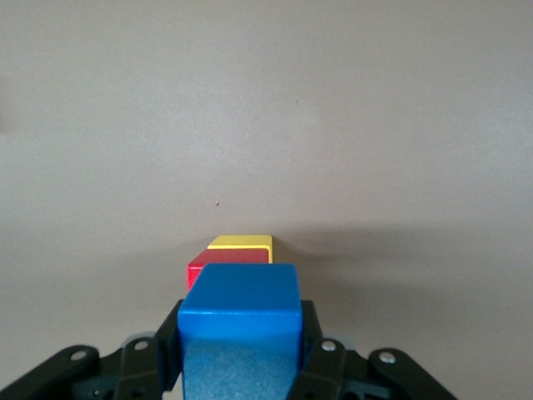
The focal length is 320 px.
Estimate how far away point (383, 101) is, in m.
0.281
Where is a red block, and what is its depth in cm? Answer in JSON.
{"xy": [239, 256], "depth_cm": 22.4}
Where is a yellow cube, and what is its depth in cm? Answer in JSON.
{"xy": [225, 241], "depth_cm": 26.8}
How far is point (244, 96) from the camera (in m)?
0.286
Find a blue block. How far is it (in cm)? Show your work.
Position in the image: (239, 316)
Edge pixels: (179, 332), (301, 332)
Size in pixels = 301 - 179 = 122 px
Actual size ~ 4.6 cm
Depth = focal length * actual size / size in pixels = 320 * 4.6 / 122 = 12.1 cm
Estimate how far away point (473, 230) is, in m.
0.284
